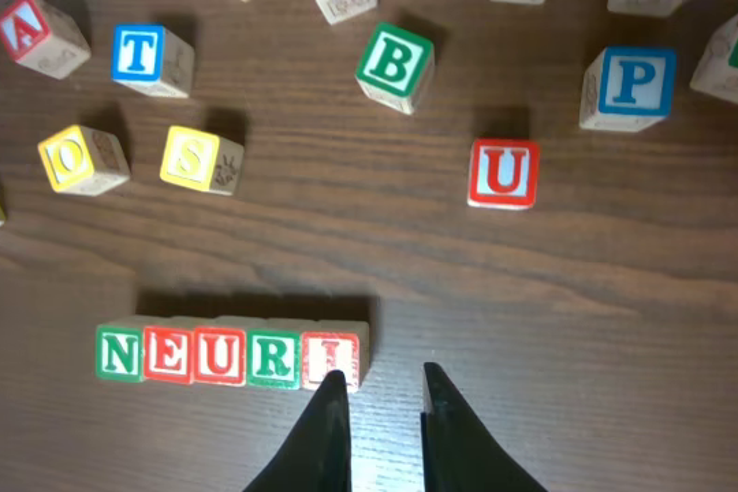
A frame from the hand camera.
[request] To centre the yellow cube near (201, 168), which direction would be productive to pan, left or right?
[reply] left
[request] Suppose the red-edged cube near (504, 159) is dragged straight away from the yellow cube near (201, 168). Which way does it move in the camera's view, right or left?
[reply] right
